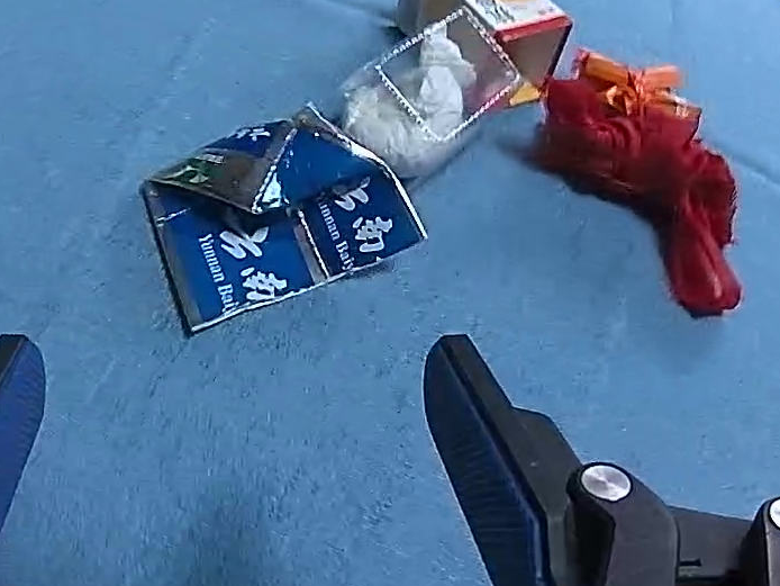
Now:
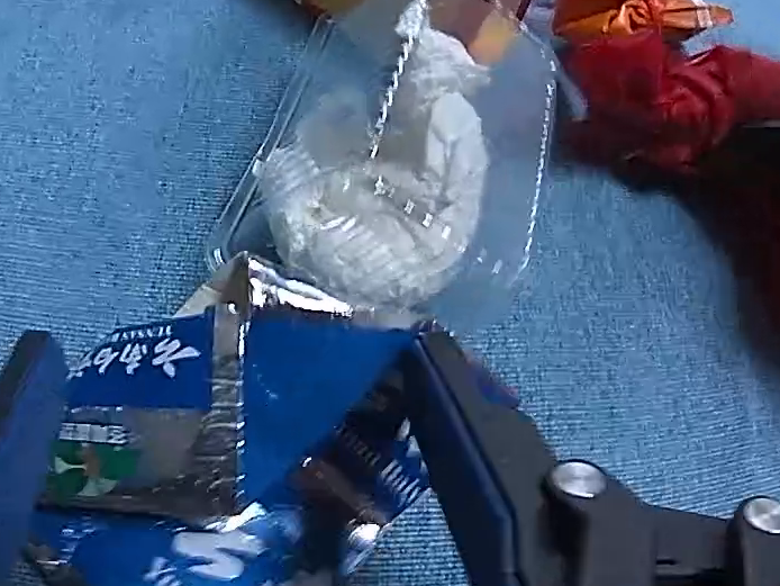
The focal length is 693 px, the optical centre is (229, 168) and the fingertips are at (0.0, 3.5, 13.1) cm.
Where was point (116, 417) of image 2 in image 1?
[222, 152]
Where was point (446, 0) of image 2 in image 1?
[461, 30]
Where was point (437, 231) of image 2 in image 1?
[418, 129]
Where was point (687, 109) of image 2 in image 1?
[610, 137]
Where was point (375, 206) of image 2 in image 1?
[391, 111]
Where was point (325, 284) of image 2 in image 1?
[356, 139]
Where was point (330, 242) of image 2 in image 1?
[364, 121]
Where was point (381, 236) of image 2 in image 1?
[389, 124]
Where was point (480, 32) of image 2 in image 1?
[477, 51]
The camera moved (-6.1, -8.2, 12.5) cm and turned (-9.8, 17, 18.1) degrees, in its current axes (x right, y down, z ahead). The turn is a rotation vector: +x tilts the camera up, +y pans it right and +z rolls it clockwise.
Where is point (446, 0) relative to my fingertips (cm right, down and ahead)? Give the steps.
In image 1: (461, 30)
Lens distortion: small
With the camera's turn undone = (461, 30) rotated by (9.8, -17, -18.1) degrees = (184, -124)
Disparity in x = 184 − 446 = -262 px
Pixels from centre = 184 − 229 = -45 px
Depth = (focal length × move right − pixels from centre × move ahead) / disparity = (693 × (-6.1) − (-45) × 12.5) / (-262) = (-4227.3 − (-562.5)) / (-262) = -3664.8 / (-262) = 14.0 cm
Right of the camera ≈ 4.7 cm
Down from the camera ≈ -3.6 cm
From the fingertips = (right, down, depth) − fingertips = (4.7, -3.6, 14.0) − (0.0, 3.5, 13.1) = (4.7, -7.1, 0.9) cm
If I closed now, would that point be between the fingertips? no
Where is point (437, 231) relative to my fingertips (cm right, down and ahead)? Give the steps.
In image 1: (418, 129)
Lens distortion: small
With the camera's turn undone = (418, 129) rotated by (9.8, -17, -18.1) degrees = (173, -13)
Disparity in x = 173 − 437 = -264 px
Pixels from centre = 173 − 229 = -56 px
Depth = (focal length × move right − pixels from centre × move ahead) / disparity = (693 × (-6.1) − (-56) × 12.5) / (-264) = (-4227.3 − (-700)) / (-264) = -3527.3 / (-264) = 13.4 cm
Right of the camera ≈ 4.2 cm
Down from the camera ≈ 1.3 cm
From the fingertips = (right, down, depth) − fingertips = (4.2, 1.3, 13.4) − (0.0, 3.5, 13.1) = (4.2, -2.2, 0.3) cm
If I closed now, would that point be between the fingertips? no
